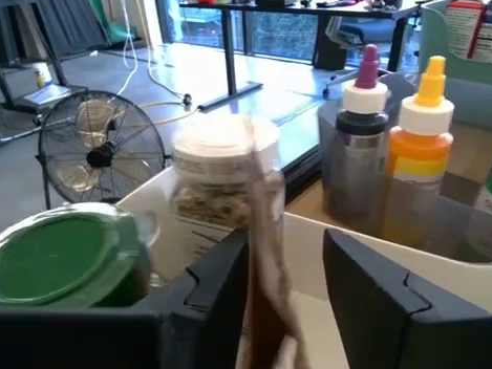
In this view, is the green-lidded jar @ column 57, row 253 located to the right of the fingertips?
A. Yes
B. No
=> B
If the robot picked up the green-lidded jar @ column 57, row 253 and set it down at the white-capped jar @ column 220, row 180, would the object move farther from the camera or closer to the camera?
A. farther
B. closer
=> A
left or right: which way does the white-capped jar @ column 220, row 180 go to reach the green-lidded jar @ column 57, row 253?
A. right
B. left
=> B
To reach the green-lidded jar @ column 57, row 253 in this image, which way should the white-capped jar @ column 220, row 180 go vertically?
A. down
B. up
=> A
